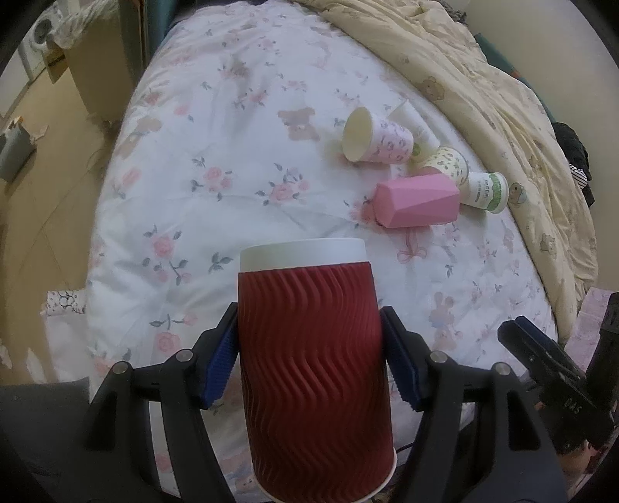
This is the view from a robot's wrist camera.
1. At a constant speed, which of the pink cup seen at (x=372, y=138) or the white lid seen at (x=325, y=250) would the camera reach sooner if heading straight for it?
The white lid
2. Under the convention that brightness falls off with distance from the lens in a depth image, which object shows up more brightly, the white lid or the pink cup seen at (x=372, y=138)?
The white lid
3. If you index the photo as a matrix with rows counted from the top, does the pink cup seen at (x=372, y=138) sit in an earlier row than the white lid?
Yes
